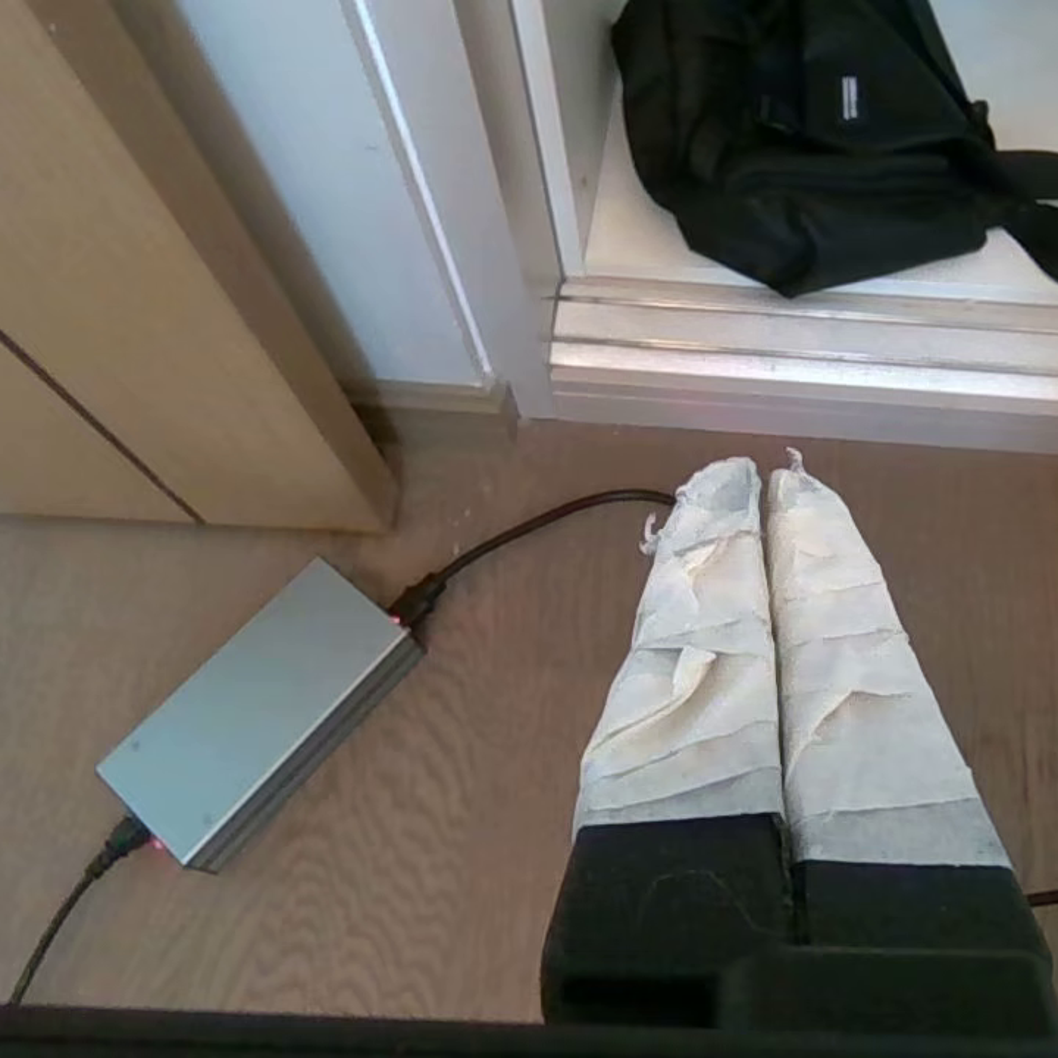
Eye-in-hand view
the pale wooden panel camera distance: 50.6cm
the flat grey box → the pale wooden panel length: 31.7cm
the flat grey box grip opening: 11.3cm
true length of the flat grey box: 21.7cm
